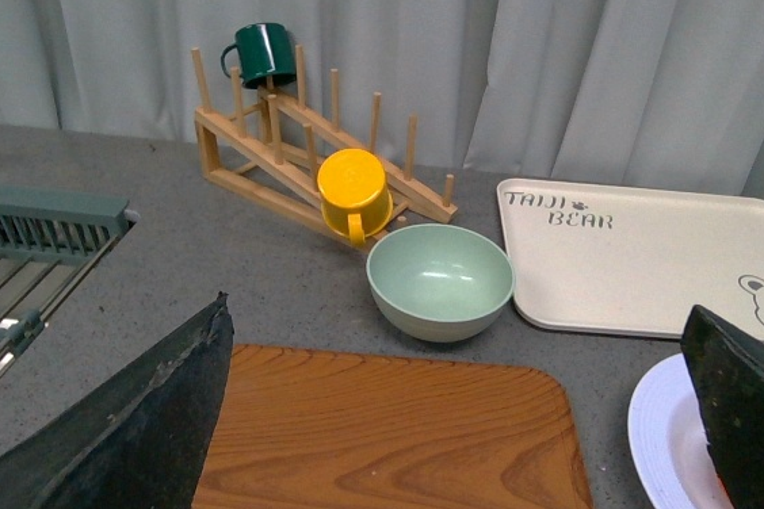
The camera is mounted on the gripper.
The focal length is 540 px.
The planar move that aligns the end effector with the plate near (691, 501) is 7.5 inches right and 11.2 inches down.
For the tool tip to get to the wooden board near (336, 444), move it 2.2 inches left, 10.5 inches down and 7.1 inches forward.
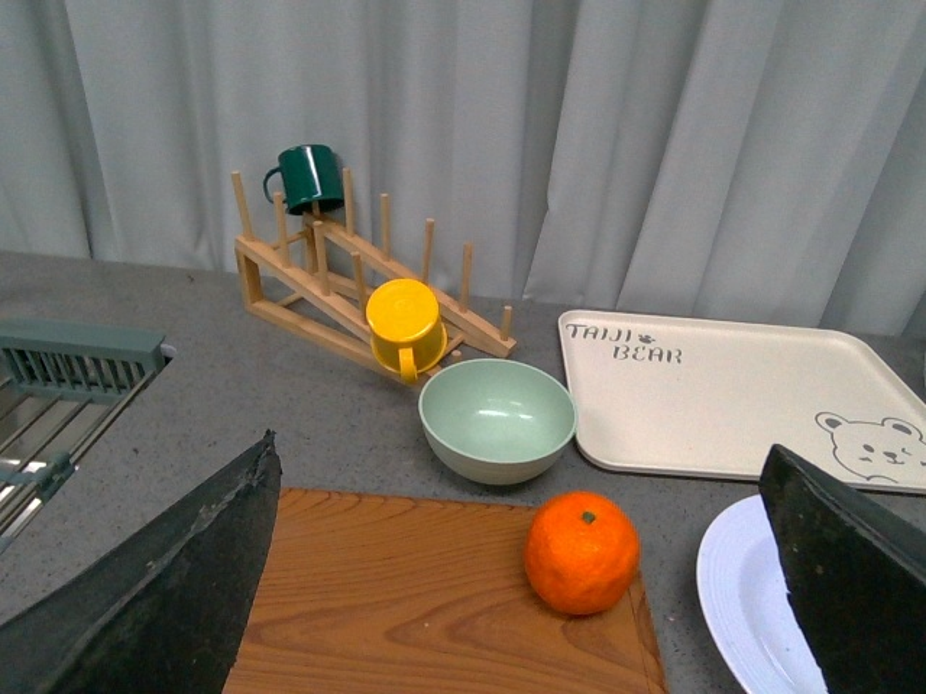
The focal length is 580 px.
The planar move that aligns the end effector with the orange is 2.7 inches right and 8.4 inches down.
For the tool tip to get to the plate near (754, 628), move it 7.3 inches right, 11.0 inches down and 6.4 inches forward.
